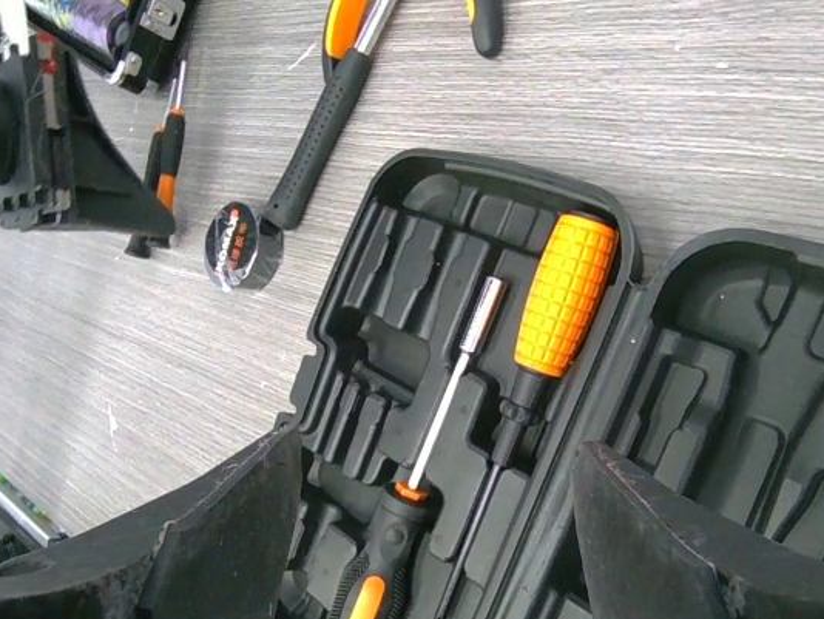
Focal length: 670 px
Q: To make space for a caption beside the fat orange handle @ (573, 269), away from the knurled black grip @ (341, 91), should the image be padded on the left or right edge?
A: right
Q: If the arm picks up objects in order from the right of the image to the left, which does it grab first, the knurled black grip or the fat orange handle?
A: the fat orange handle
